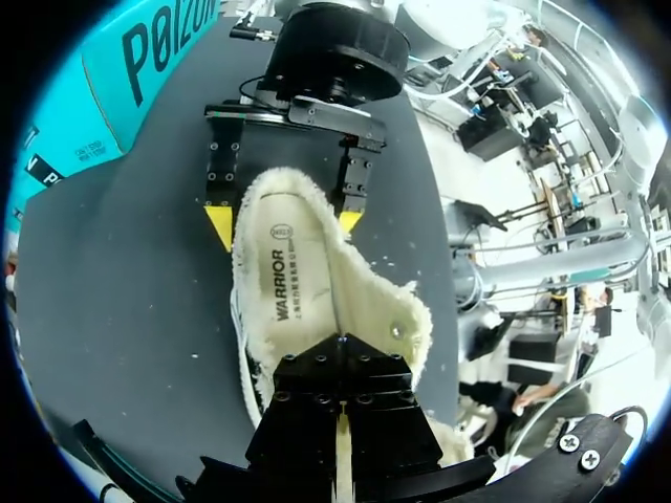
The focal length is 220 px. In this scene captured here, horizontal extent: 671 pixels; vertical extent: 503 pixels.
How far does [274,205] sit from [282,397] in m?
0.13

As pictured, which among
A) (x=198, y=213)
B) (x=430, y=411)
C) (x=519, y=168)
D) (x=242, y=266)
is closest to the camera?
(x=242, y=266)

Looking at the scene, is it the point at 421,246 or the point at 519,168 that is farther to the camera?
the point at 519,168

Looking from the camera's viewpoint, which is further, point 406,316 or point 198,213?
point 198,213

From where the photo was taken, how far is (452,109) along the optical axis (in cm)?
136.6

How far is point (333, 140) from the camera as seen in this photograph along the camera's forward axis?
228 millimetres

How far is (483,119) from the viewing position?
136.7 centimetres

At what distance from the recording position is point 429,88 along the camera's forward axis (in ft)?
4.19

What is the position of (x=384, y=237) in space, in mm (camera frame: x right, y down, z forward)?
(45, -21, 231)

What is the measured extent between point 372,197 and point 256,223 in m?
0.13

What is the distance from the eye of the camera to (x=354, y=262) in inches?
5.35

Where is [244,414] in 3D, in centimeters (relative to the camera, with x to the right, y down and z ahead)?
(-8.3, 13.4, 14.2)

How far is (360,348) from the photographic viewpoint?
0.09 m

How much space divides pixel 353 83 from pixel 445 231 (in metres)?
0.24

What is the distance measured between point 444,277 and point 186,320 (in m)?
0.28

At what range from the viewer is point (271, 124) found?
12.9 cm

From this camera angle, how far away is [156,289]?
133 millimetres

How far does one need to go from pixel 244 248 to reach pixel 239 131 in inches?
3.11

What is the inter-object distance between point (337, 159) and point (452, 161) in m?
1.84

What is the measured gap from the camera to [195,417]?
0.12 meters

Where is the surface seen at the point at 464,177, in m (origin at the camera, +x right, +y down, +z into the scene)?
(1.090, -0.710, 1.658)

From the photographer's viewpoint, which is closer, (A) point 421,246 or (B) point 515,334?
(A) point 421,246

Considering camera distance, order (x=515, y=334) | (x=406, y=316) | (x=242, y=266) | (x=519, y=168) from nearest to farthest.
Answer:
1. (x=406, y=316)
2. (x=242, y=266)
3. (x=515, y=334)
4. (x=519, y=168)
